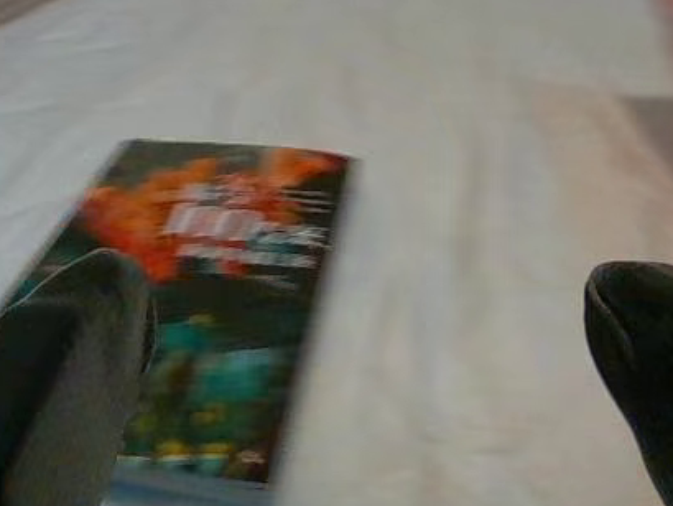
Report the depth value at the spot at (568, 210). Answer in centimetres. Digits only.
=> 38.2
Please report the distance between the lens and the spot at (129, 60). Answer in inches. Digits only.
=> 21.4
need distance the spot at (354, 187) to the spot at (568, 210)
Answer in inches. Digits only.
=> 4.8
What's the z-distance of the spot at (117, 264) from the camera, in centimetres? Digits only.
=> 9.3
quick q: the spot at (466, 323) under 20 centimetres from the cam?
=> nope
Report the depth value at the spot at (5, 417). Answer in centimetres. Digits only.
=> 6.0
